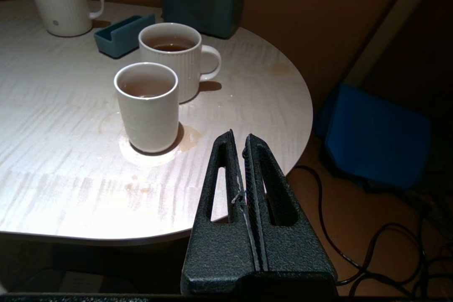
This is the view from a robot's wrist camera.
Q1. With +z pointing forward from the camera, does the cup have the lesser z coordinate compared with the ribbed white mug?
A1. Yes.

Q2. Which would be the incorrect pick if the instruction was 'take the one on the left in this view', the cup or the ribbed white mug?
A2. The cup.

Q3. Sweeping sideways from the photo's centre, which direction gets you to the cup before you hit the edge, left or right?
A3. Left.

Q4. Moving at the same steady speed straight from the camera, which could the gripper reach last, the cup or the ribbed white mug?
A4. The ribbed white mug.

